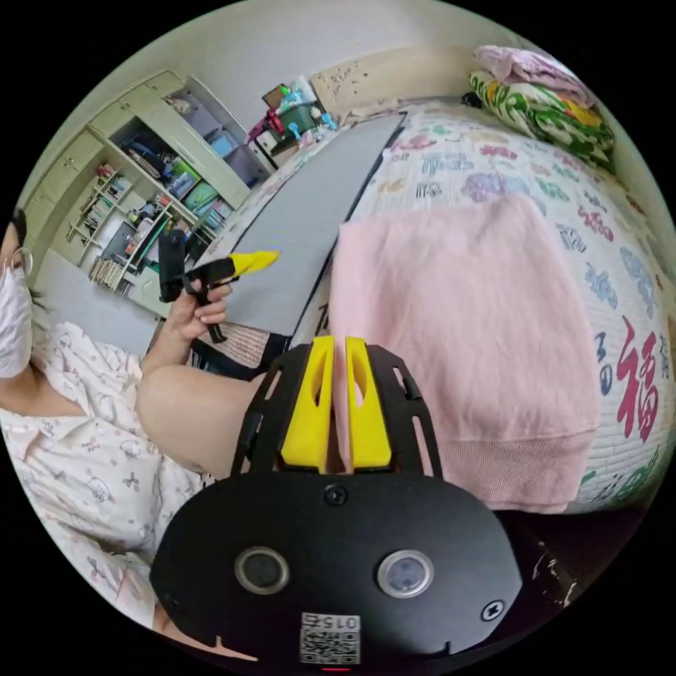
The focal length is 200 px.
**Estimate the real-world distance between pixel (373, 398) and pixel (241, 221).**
Approx. 1.075 meters

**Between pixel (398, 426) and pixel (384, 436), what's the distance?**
Approx. 0.007 meters

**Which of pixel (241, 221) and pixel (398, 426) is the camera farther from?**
Pixel (241, 221)

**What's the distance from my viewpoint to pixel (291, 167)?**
Approx. 0.909 meters

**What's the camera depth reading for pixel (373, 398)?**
Approx. 0.079 meters

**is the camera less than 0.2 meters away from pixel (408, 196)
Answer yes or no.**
No

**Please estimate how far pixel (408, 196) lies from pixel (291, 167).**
Approx. 1.025 meters

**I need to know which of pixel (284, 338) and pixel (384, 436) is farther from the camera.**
Pixel (284, 338)

